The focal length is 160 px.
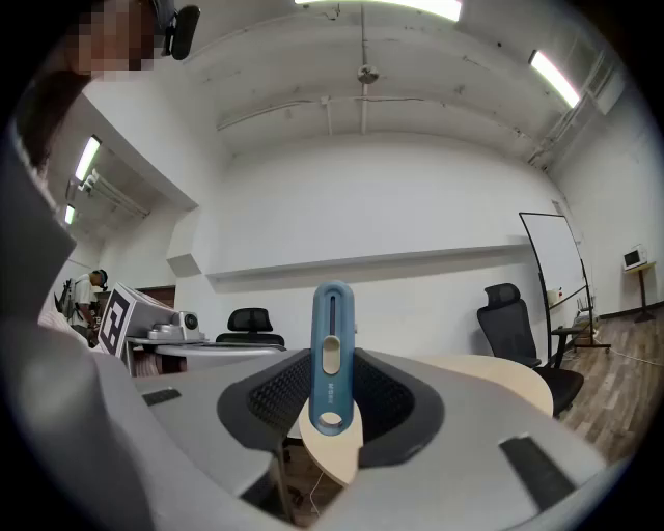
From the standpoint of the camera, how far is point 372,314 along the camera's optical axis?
3.528ft

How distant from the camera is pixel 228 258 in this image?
3.685 ft

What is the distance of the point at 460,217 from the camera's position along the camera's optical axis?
42.68 inches

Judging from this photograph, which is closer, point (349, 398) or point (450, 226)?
point (349, 398)

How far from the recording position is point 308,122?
133.9 centimetres

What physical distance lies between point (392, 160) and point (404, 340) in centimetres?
160.1

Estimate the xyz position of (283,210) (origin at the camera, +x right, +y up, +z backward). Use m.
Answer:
(-0.401, 0.456, -1.204)

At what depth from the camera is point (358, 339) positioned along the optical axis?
1.038 m

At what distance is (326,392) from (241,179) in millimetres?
1872

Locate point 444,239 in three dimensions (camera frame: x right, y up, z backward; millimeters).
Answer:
(852, 204, -1038)

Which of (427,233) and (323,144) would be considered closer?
(427,233)

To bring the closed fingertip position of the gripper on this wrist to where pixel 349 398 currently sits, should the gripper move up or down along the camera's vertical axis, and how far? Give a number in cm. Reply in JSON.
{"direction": "down", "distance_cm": 3.3}

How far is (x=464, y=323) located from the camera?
992 mm

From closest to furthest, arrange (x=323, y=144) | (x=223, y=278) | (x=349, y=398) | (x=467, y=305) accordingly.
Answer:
1. (x=349, y=398)
2. (x=467, y=305)
3. (x=223, y=278)
4. (x=323, y=144)

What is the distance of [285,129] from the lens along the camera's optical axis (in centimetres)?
137.2

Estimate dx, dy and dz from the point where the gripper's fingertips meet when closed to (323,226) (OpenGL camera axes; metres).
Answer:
(-0.065, 0.343, -1.026)

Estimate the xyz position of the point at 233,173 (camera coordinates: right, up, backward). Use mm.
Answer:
(-1095, 1021, -1414)

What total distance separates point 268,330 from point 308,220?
86.0cm

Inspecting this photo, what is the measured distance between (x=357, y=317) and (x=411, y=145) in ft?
6.087

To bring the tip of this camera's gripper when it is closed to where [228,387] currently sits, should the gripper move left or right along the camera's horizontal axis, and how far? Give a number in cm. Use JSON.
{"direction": "left", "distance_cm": 3.5}

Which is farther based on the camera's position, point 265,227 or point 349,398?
point 265,227

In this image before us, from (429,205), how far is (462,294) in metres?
0.776

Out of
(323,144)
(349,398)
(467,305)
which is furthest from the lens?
(323,144)

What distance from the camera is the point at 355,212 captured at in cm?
114.8

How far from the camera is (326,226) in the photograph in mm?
1130

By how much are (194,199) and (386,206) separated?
1.636 m

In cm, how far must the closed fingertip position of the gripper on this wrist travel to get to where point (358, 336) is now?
105.5
